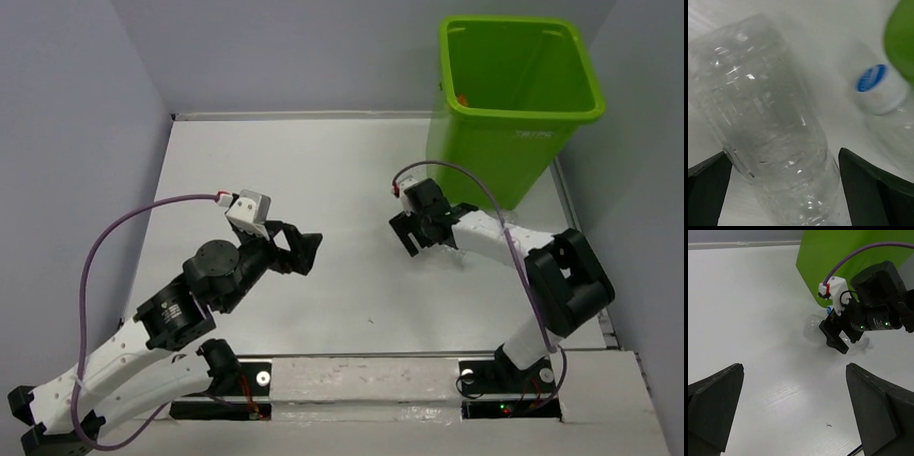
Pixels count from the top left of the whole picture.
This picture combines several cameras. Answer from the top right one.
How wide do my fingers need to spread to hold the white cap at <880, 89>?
0.035 m.

